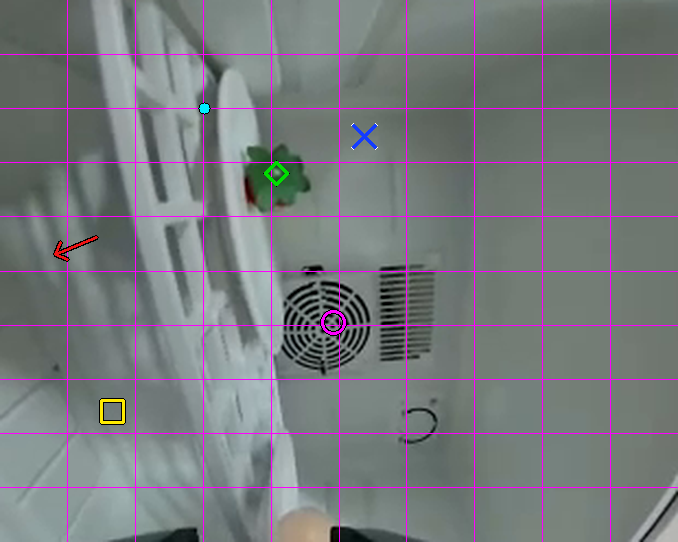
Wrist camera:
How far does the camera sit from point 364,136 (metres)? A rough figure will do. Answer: 0.26
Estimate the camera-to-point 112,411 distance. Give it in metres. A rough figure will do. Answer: 0.27
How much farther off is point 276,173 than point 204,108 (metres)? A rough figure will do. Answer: 0.06
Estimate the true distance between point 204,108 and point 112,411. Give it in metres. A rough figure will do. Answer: 0.31
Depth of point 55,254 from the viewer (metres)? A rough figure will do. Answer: 0.24
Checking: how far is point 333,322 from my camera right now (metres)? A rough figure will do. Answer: 0.28
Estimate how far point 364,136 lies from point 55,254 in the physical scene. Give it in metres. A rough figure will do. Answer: 0.28
